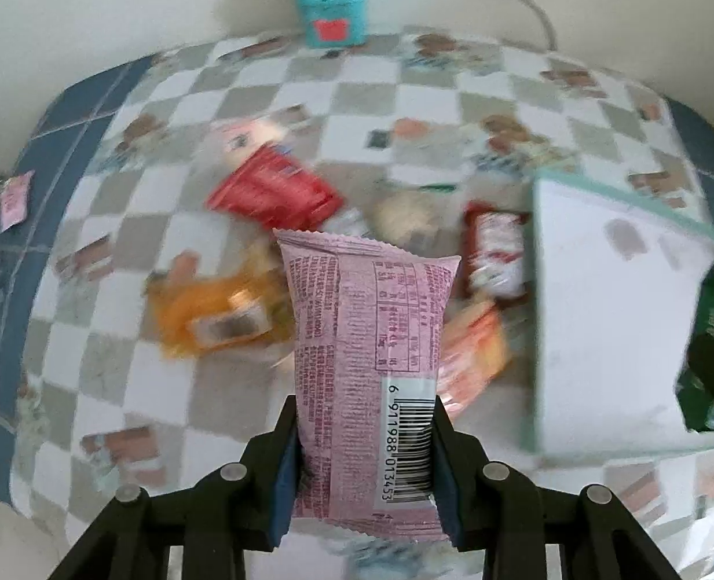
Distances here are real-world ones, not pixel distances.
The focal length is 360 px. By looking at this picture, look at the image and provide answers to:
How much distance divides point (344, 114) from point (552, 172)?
0.680 feet

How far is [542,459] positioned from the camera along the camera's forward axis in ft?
0.70

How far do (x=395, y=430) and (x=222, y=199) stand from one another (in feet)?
0.75

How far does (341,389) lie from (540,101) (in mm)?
411

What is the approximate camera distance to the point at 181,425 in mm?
235

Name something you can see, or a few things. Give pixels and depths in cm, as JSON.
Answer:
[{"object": "orange packet", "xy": [211, 316], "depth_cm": 21.9}, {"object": "pink snack packet", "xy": [368, 357], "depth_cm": 9.2}, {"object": "dark red packet", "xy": [495, 253], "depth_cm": 24.4}]

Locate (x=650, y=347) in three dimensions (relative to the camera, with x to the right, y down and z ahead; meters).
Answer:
(0.259, 0.045, 0.232)

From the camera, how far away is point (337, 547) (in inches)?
7.87

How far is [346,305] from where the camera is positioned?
96 millimetres

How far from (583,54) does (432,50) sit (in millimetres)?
248

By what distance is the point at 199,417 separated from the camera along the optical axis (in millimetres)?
237

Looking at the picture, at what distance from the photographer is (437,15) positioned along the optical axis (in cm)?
37.3

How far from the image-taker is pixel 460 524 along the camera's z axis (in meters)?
0.06

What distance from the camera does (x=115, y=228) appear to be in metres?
0.30

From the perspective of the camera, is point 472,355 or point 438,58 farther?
point 438,58

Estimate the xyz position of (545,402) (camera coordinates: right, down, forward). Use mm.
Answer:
(140, 81, 227)

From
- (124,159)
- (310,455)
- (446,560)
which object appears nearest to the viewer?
(310,455)

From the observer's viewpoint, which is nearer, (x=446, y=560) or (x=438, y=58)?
(x=446, y=560)
